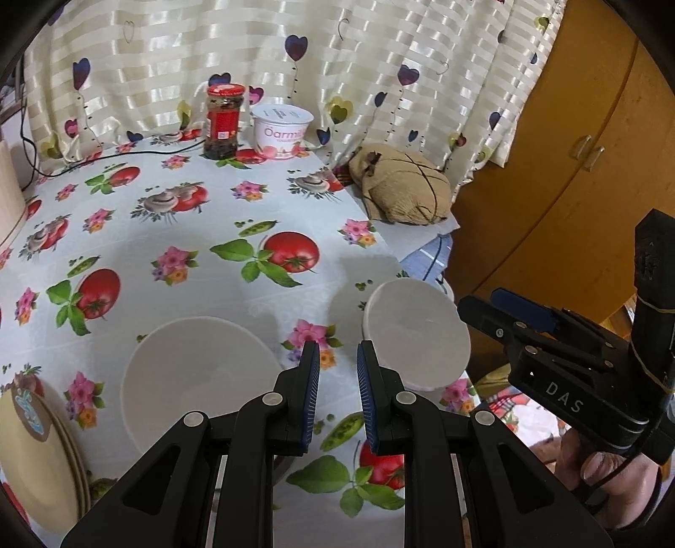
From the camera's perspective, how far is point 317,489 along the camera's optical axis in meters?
0.165

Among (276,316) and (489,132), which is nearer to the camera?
(276,316)

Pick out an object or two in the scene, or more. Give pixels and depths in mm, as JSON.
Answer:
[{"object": "larger white bowl", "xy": [198, 375], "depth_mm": 154}, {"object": "flowered tabletop", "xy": [203, 236], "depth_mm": 285}]

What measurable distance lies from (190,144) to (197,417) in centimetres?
53.4

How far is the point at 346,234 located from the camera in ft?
1.166

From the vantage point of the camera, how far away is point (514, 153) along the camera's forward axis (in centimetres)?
63.7

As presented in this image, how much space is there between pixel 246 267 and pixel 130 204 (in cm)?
22.5

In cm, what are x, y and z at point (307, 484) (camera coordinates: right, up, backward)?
(-2.3, -16.6, -16.6)

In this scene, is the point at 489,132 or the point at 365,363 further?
the point at 489,132

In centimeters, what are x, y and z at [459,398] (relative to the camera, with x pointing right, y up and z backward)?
(14.0, -13.1, -24.9)

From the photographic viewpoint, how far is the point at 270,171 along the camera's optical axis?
0.407m

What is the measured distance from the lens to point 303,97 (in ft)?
1.488

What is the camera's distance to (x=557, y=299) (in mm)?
626

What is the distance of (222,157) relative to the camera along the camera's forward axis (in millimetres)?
394

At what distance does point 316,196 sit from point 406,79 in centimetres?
49.2

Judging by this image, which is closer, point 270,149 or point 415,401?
point 415,401

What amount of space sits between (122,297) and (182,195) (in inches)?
7.20

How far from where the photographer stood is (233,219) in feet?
1.032
